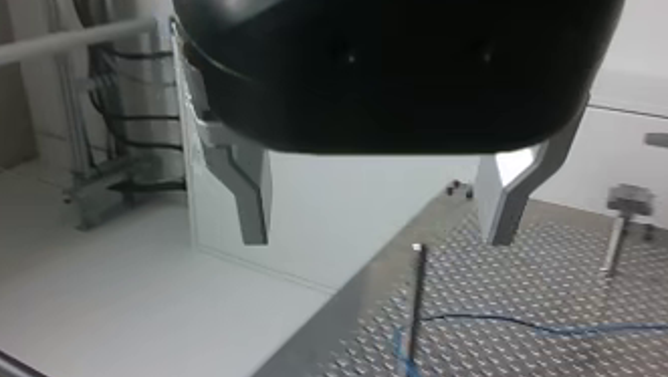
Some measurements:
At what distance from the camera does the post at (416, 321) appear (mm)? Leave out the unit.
488
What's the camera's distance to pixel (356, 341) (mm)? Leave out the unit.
597
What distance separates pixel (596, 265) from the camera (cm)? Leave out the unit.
74.2
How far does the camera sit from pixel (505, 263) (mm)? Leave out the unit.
740
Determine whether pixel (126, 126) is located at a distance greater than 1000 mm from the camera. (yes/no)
Yes.
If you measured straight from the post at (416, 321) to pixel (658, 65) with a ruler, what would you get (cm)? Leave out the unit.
116.8
